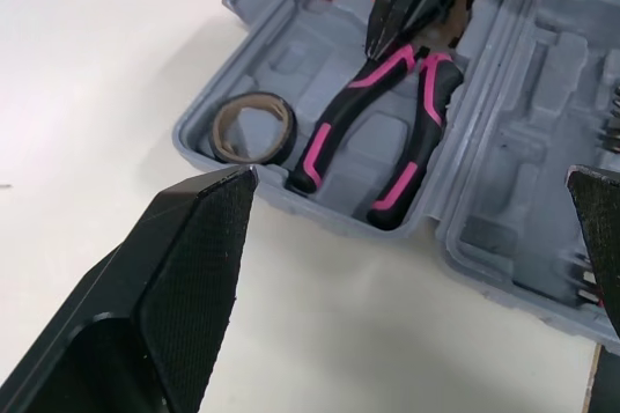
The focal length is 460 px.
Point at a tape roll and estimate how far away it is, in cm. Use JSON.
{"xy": [268, 102], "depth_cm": 23.2}
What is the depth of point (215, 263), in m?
0.077
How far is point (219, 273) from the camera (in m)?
0.079
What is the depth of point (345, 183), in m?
0.215
